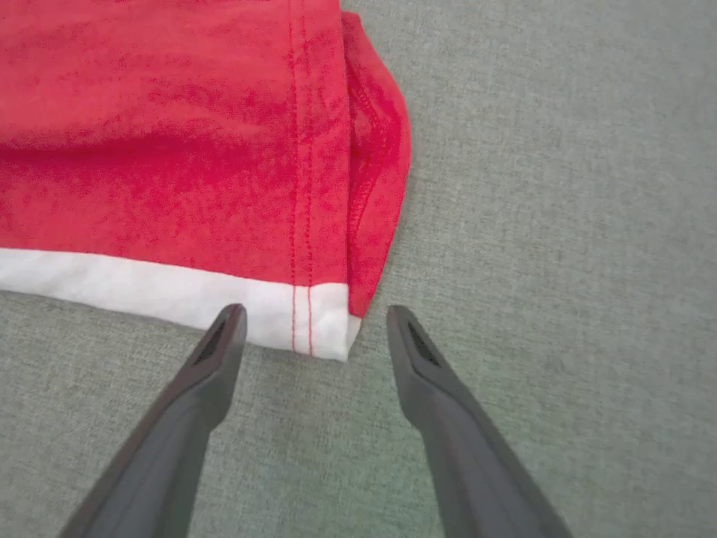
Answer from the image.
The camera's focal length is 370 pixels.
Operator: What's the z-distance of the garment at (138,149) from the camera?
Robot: Around 117 millimetres.
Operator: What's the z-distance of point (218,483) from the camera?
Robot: Around 98 millimetres.
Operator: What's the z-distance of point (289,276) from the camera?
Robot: Around 115 millimetres.
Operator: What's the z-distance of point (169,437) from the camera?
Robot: Around 62 millimetres.
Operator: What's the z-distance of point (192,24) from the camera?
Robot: Around 129 millimetres.
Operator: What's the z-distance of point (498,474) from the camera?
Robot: Around 61 millimetres.
